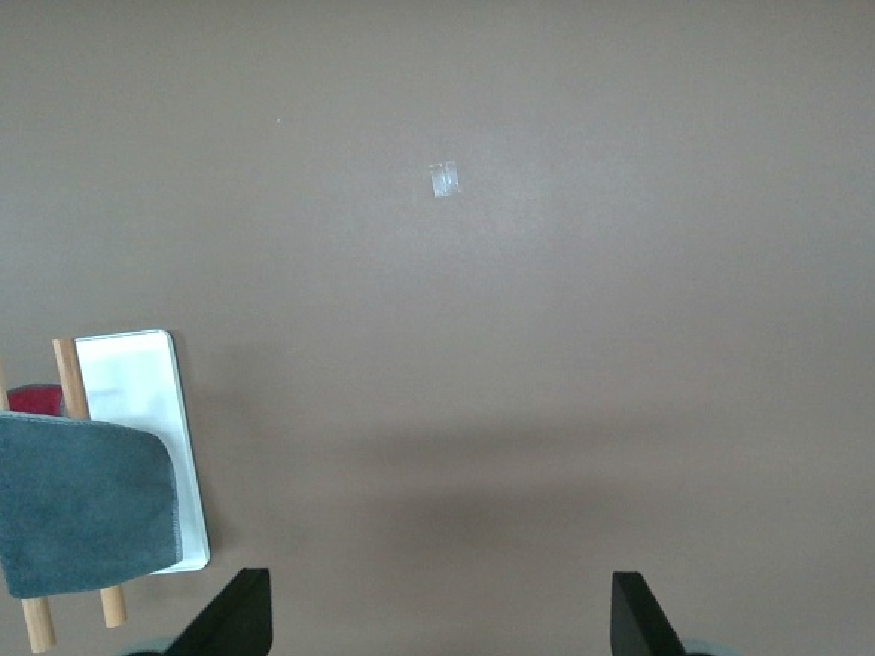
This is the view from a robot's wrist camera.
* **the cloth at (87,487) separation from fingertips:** 42.5 centimetres.
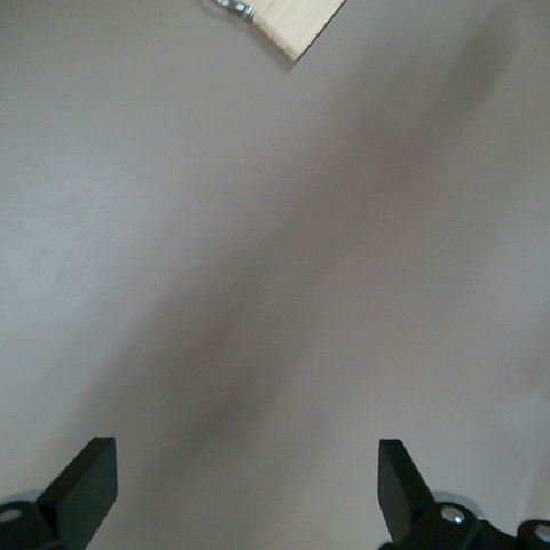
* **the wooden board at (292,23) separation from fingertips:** 44.7 centimetres.
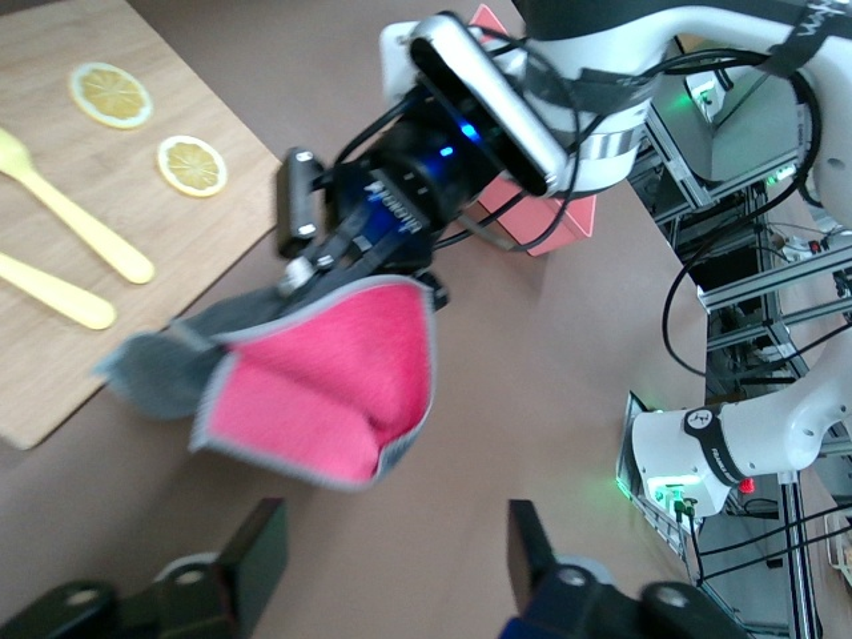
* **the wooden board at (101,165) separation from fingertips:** 39.9 centimetres.
